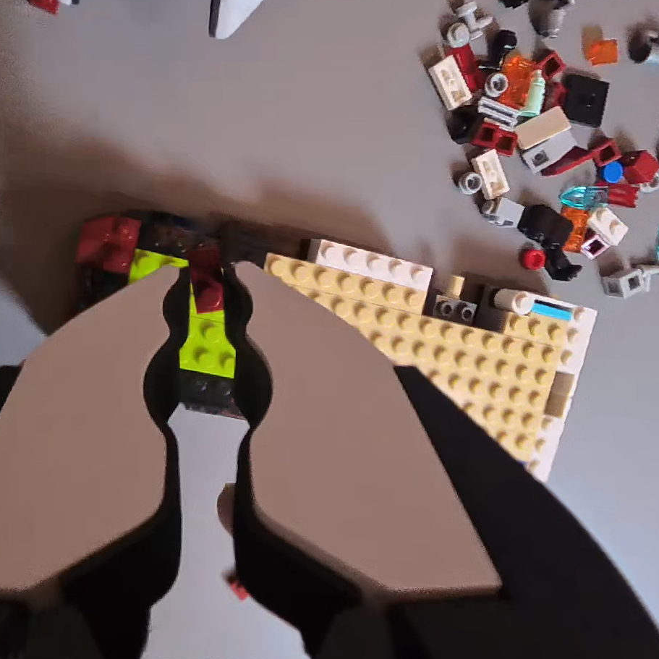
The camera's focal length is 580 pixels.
Q: Verify: point column 636, row 260 has smaller depth from the camera than point column 560, row 123. Return a boolean.
A: false
Q: How far back from the lens is point column 418, row 443 in m? Round it.
A: 0.09
Q: Find the real distance, not the image one, between point column 48, row 168 and point column 560, row 123. In m, please. Round it.
A: 0.18
Q: How far does the camera sit from point column 361, row 85 in m? Round it.
A: 0.20
Q: What is the depth value of point column 519, row 265 in m? Round it.
A: 0.24
Q: Where along the depth axis is point column 562, row 36, counting from the camera in m? Round it.
A: 0.23
Q: How far from the camera would you say point column 48, row 168 is in m? Round it.
A: 0.17
Q: Tell me the distance between point column 418, row 443 and point column 519, row 265. In m, please. Round it.
A: 0.17
